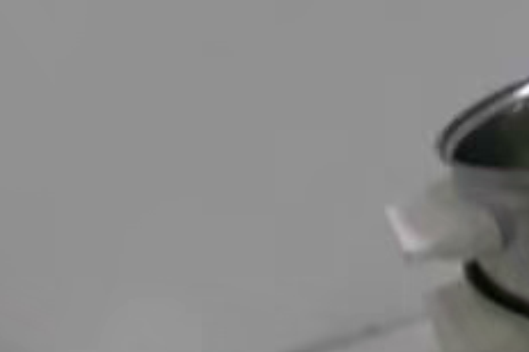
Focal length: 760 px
- For a two-finger grasp, how wide is the handle at (447, 229)?
- 1.7 in
- Estimate the distance from the camera to the handle at (447, 229).
- 14.4 in
